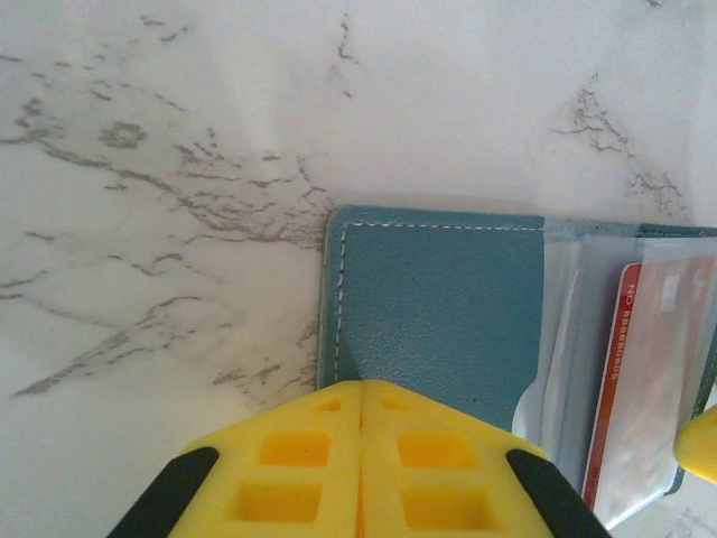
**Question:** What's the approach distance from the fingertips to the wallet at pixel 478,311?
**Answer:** 1.8cm.

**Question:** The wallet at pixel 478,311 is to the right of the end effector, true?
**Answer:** Yes.

